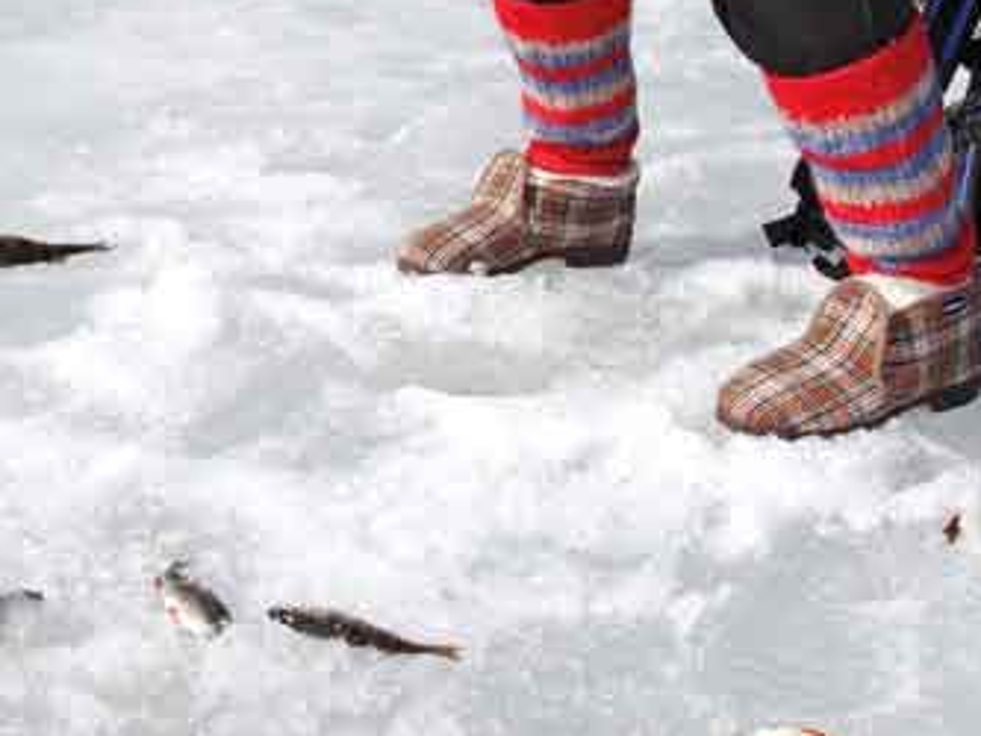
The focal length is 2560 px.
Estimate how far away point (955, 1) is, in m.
2.454
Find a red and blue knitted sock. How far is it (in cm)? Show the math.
Location: (885, 160)
Edges: (846, 66), (935, 284)
Apparent span = √((935 − 846)² + (284 − 66)²) = 235 px
Physical span ≈ 19.4 cm
Depth = focal length × physical span / apparent span = 2560 × 19.4 / 235 = 211.3 cm
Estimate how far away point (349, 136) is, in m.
2.819
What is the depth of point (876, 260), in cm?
214.6
